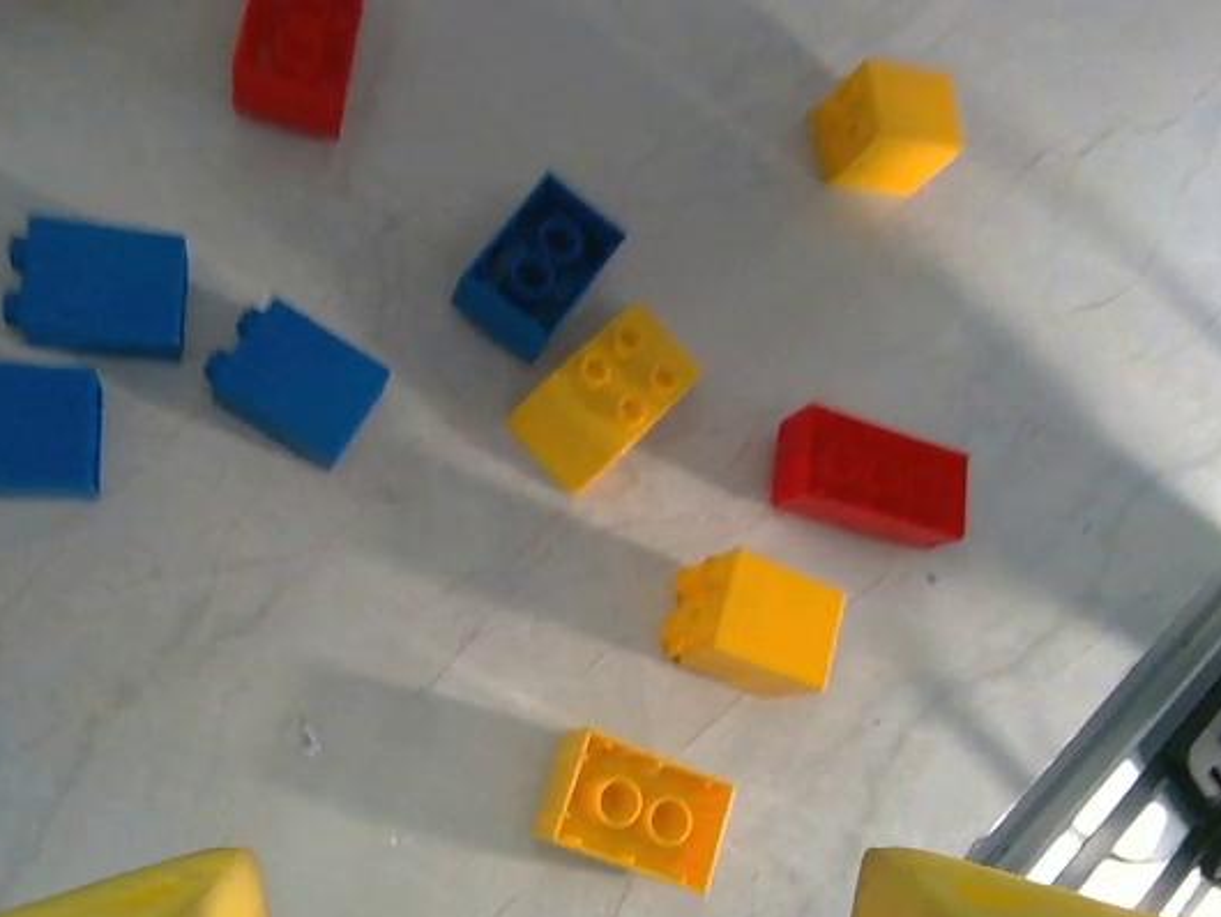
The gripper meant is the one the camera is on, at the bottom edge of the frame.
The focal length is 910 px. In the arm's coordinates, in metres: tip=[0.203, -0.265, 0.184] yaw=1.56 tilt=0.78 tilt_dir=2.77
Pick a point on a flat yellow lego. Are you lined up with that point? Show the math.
Flat yellow lego: at (634, 809)
Where the gripper would land if lowered vertically: (352, 839)
Gap right in the image ~ 0.073 m
Gap up in the image ~ 0.007 m
Image right, in the arm's axes = (cos(yaw), sin(yaw)) = (cos(1.56), sin(1.56)) = (0.011, 1.000)
Image up, in the arm's axes = (-sin(yaw), cos(yaw)) = (-1.000, 0.011)
Move = gap right * image right + gap up * image up = 0.073 * (0.011, 1.000) + 0.007 * (-1.000, 0.011) = (-0.006, 0.073) m
New position = tip + move = (0.203, -0.265) + (-0.006, 0.073) = (0.197, -0.192) m
Distance to move = sqrt((-0.006)**2 + 0.073**2) = 0.073 m
Lined up (within 0.02 m)? 0.073 >= 0.02, so no
